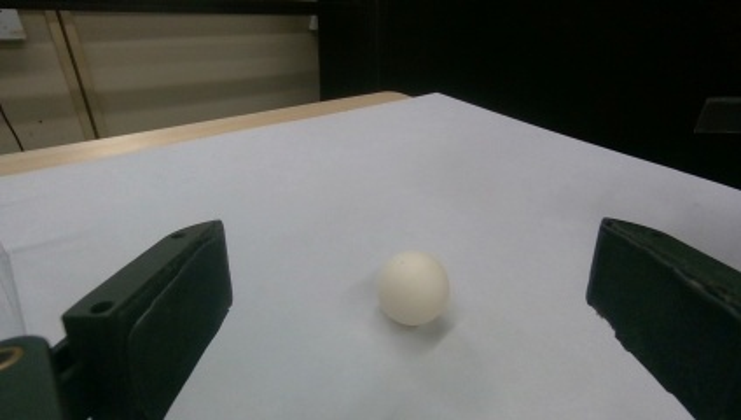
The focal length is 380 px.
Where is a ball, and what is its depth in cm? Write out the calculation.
Location: (415, 287)
Edges: (415, 251), (415, 326)
Size in pixels = 326 - 251 = 75 px
Physical size ≈ 3.9 cm
Depth = focal length · physical size / size in pixels = 380 · 3.9 / 75 = 19.8 cm
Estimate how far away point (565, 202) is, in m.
0.353
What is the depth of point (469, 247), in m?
0.280
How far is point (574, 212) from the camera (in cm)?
33.8
